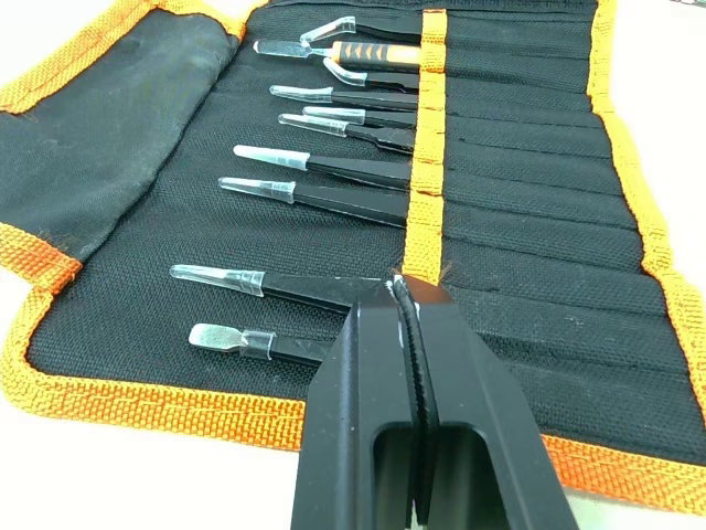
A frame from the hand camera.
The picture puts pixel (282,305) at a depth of 0.122 m.
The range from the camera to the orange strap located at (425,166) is 0.151 m.
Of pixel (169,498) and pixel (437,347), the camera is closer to pixel (437,347).
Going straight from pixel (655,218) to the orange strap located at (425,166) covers 0.077 m.
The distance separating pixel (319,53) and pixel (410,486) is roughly 0.187 m.
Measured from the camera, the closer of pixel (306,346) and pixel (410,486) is pixel (410,486).
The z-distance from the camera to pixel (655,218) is 0.138 m.
